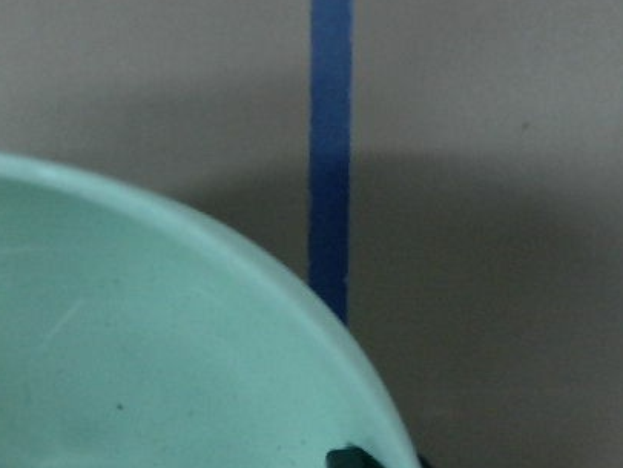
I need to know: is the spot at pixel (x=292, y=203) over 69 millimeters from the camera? Yes.
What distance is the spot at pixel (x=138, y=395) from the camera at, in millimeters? 171 millimeters.
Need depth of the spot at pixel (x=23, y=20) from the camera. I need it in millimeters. 168 millimeters.
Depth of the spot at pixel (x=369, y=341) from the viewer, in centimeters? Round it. 18 centimeters.
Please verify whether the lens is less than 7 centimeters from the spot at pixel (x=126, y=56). No.
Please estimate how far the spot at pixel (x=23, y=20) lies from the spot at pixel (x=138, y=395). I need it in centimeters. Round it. 9 centimeters.
